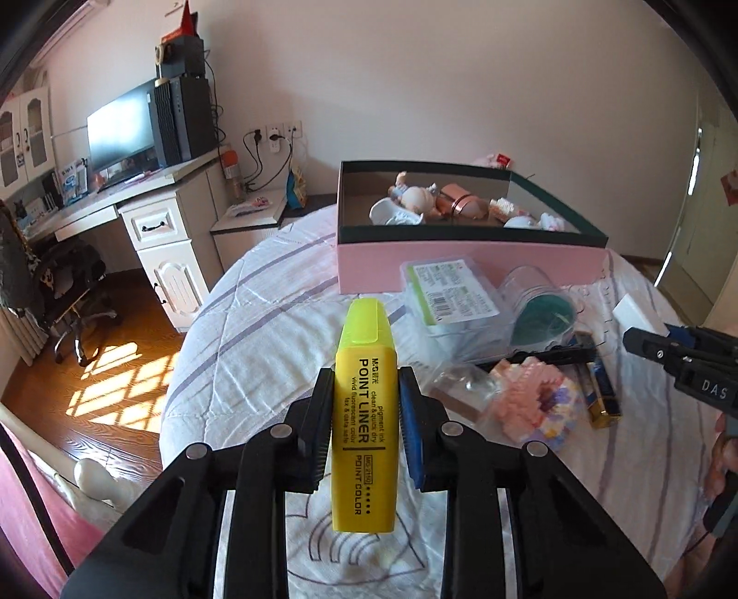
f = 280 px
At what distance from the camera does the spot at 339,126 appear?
~1.132 meters
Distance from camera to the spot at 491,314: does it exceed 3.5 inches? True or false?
True
